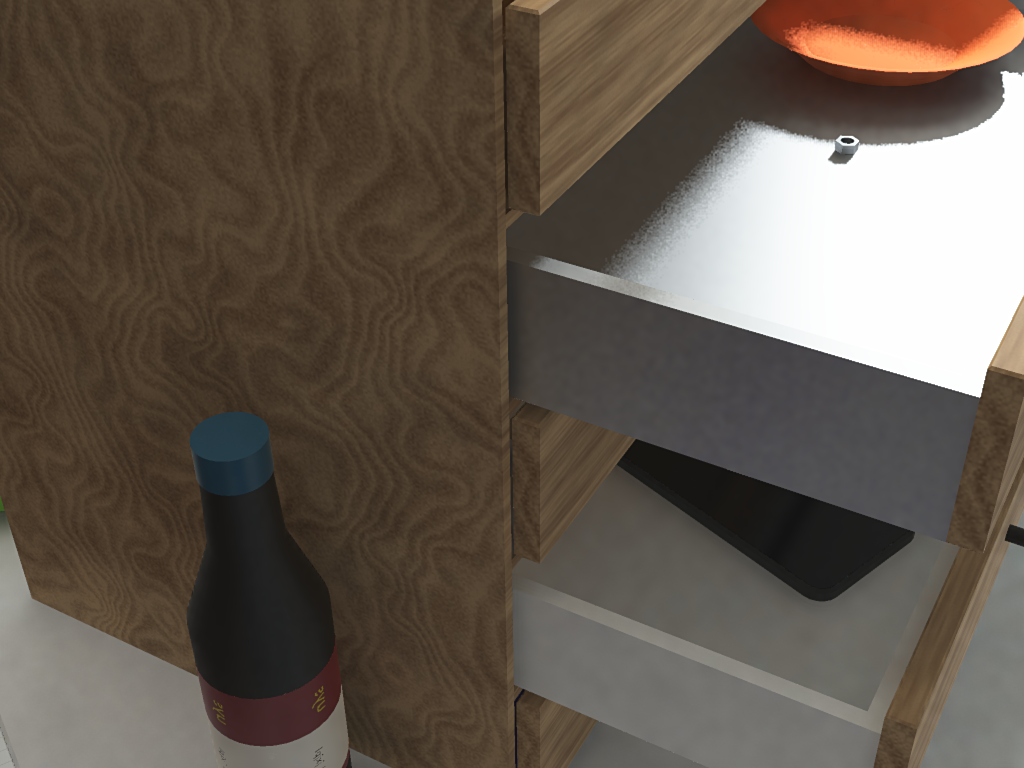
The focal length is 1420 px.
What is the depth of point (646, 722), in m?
0.596
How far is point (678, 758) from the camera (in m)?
0.701
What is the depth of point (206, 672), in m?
0.589
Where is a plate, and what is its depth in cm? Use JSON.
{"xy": [892, 36], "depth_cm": 76.7}
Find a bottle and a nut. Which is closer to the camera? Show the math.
Bottle: pixel (260, 614), depth ≈ 56.8 cm
Nut: pixel (846, 145), depth ≈ 66.7 cm
Comparison: 56.8 < 66.7
Closer: bottle
